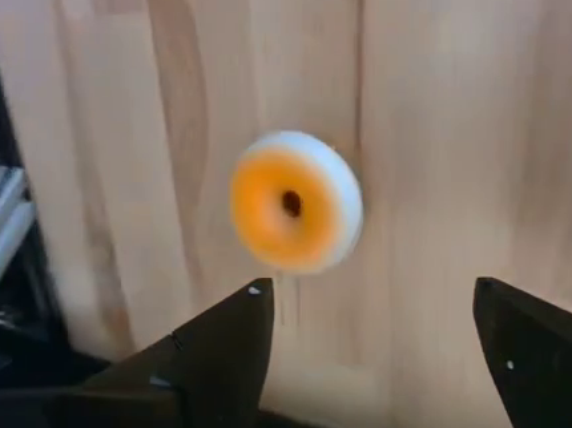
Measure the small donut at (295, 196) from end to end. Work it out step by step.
Real span: about 5.0 cm
Edge pixels: (296, 132), (296, 271)
Span in the image = 271 - 132 = 139 px
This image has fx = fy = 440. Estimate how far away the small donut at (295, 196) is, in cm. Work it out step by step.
Depth = focal length * real span / span in the image = 440 * 5.0 / 139 = 15.8 cm
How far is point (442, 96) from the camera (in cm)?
12.9
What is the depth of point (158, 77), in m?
0.168
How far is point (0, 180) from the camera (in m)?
0.213
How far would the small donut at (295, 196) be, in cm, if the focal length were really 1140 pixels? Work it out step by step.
Depth = focal length * real span / span in the image = 1140 * 5.0 / 139 = 41.0 cm
